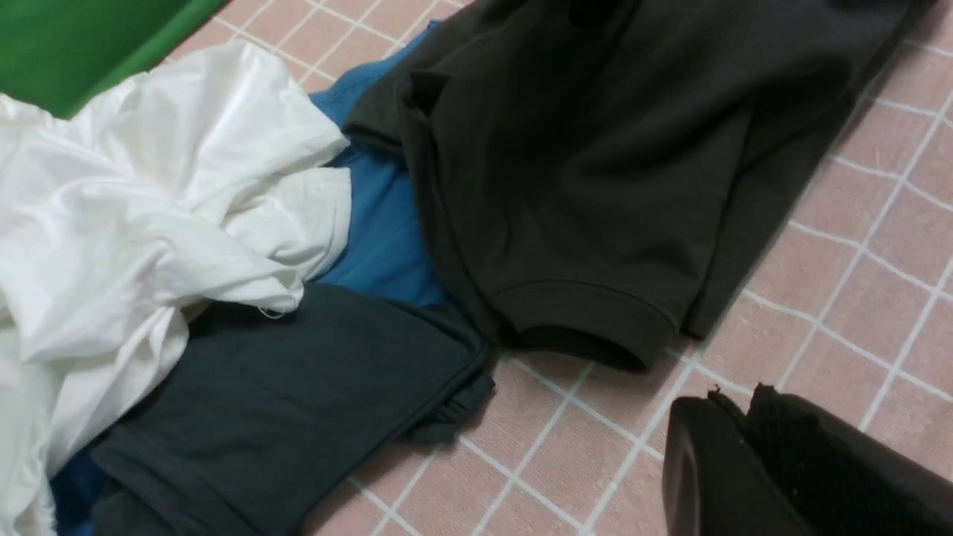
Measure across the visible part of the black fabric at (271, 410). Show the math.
True size ≈ 16.1 cm
Edge pixels: (132, 410), (473, 410)
Apparent size = 473 − 132 = 341 px
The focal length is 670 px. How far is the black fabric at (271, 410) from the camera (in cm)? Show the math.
Distance = focal length × true size / apparent size = 670 × 16.1 / 341 = 31.6 cm
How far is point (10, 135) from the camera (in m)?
0.389
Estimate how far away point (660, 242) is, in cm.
32.4
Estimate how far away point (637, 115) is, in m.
0.360
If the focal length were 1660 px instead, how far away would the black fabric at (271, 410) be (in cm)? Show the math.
Distance = focal length × true size / apparent size = 1660 × 16.1 / 341 = 78.4 cm
